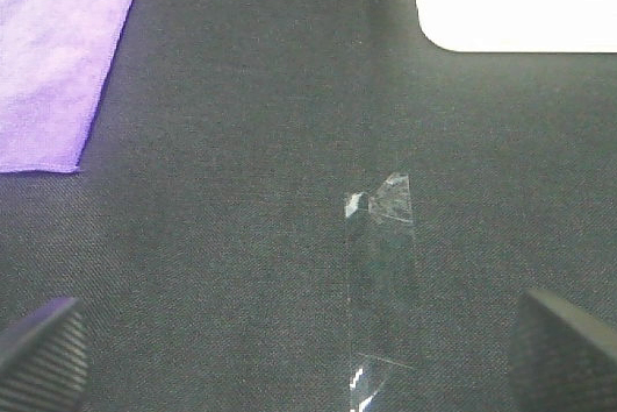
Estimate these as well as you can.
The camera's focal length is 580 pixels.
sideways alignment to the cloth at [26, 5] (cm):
20.9 to the left
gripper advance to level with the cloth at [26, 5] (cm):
39.5
